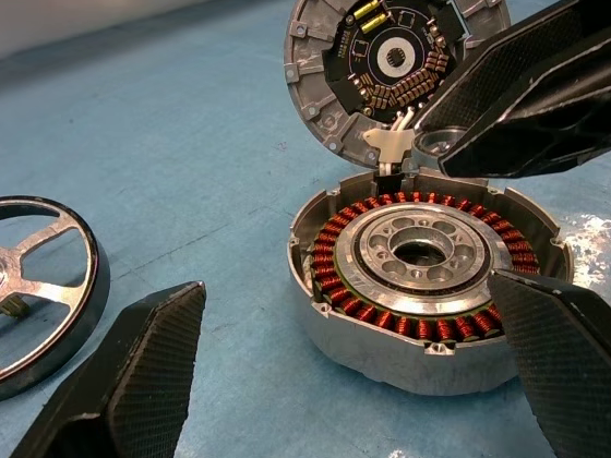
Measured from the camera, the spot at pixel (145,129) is 32 cm away.
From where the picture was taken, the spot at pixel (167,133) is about 31 cm away.
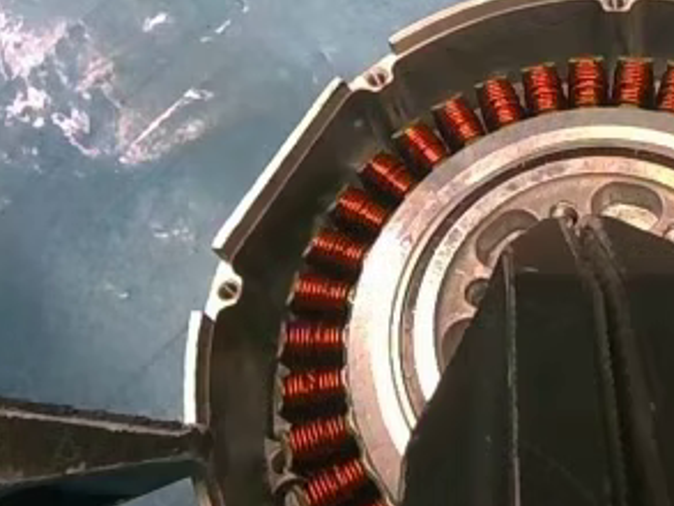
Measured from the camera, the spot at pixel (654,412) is 6 cm away.
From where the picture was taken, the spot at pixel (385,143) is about 13 cm away.
